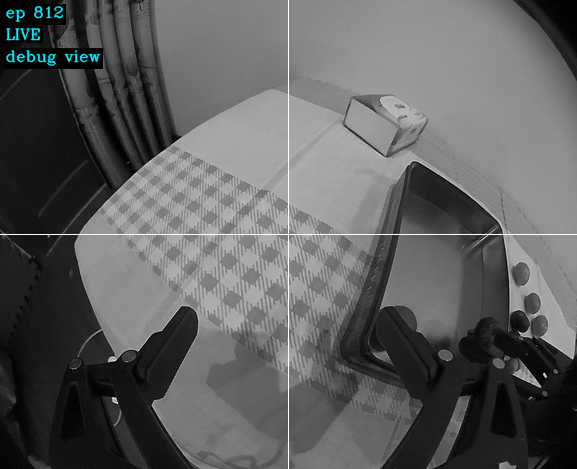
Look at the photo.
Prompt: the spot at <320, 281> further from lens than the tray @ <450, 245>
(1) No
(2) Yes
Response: 1

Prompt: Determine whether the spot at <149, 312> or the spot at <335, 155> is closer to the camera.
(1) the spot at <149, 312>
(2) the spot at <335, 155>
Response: 1

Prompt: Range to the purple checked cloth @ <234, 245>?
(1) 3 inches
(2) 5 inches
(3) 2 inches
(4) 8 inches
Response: 4

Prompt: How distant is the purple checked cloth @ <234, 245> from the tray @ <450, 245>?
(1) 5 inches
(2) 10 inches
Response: 2

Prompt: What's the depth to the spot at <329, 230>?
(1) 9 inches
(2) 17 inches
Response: 1

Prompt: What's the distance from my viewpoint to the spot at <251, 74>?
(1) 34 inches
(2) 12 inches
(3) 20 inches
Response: 3

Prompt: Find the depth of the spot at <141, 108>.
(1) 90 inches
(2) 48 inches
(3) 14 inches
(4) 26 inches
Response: 4

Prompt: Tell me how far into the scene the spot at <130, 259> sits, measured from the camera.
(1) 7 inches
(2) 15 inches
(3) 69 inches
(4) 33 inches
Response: 1

